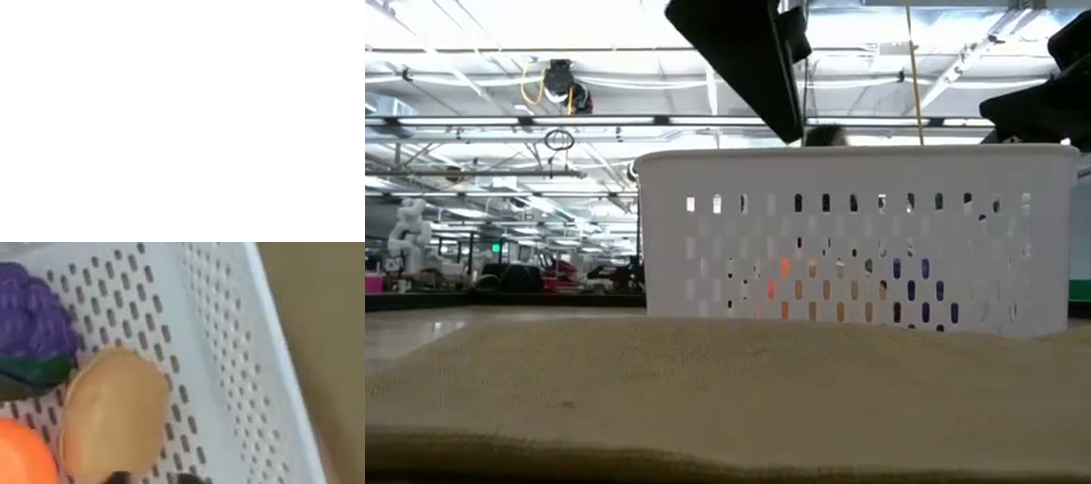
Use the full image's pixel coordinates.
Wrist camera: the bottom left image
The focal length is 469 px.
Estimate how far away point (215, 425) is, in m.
0.209
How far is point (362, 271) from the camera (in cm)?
20.2
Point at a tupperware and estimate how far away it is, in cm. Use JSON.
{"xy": [255, 426], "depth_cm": 15.6}
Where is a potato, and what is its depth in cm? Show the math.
Pixel: (113, 418)
Opposite edges: (63, 413), (165, 422)
Apparent span = sqrt((165 - 63)**2 + (422 - 413)**2) = 102 px
Physical span ~ 4.1 cm
Distance from the camera = focal length * physical span / apparent span = 469 * 4.1 / 102 = 18.9 cm
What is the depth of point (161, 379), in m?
0.186
